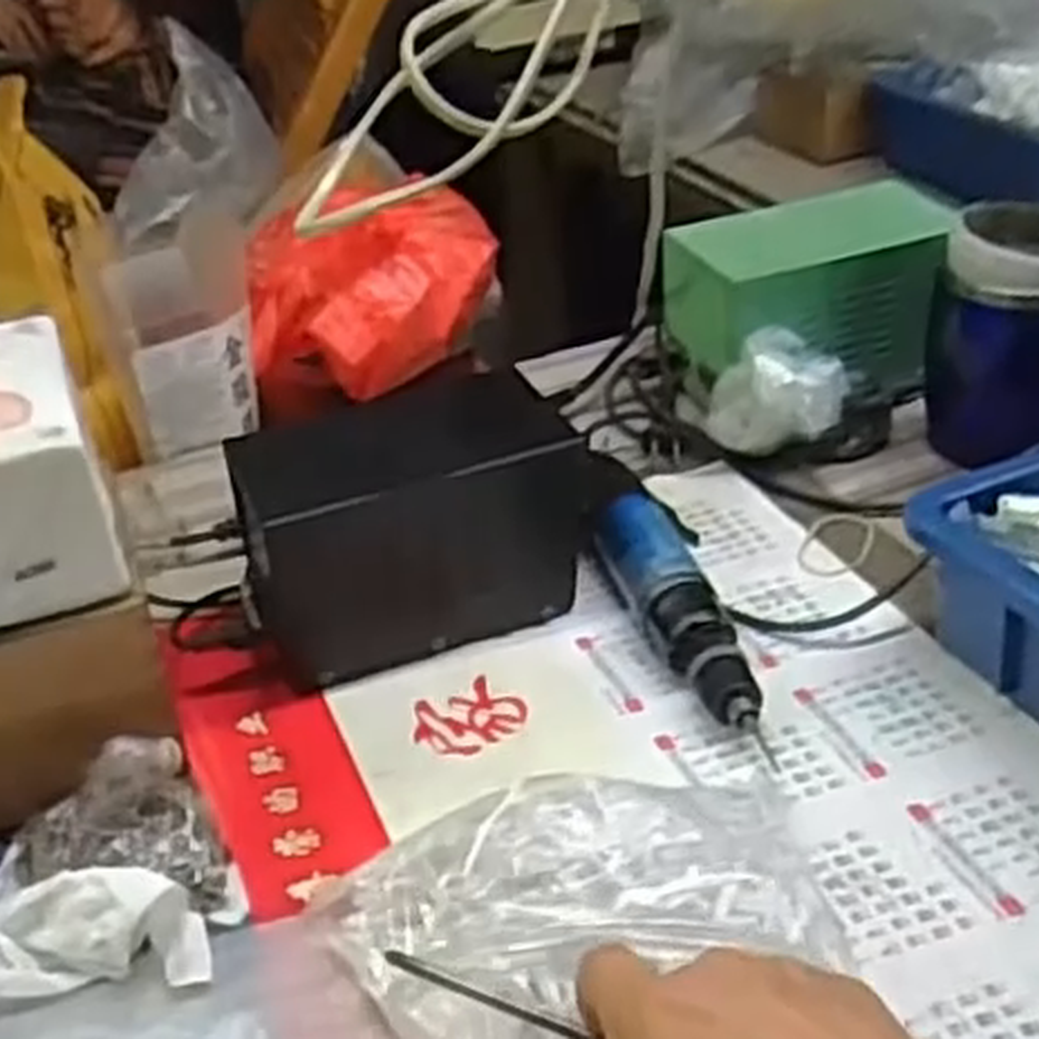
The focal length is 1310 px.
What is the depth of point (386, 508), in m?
0.614
